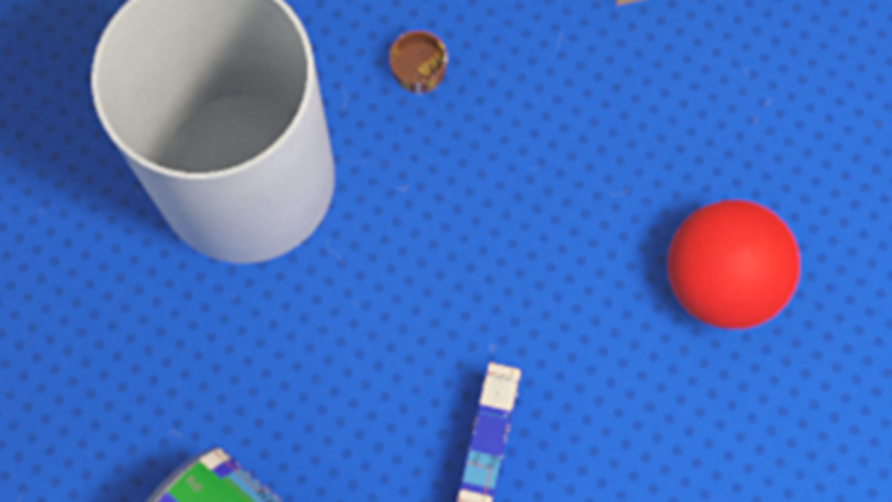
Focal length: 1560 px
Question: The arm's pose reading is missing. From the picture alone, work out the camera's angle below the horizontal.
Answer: Approx. 75°.

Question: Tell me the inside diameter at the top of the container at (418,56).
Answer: Approx. 2.8 cm.

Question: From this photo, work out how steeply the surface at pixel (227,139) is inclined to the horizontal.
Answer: Approx. 0°.

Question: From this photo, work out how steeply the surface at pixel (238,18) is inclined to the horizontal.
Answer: Approx. 90°.

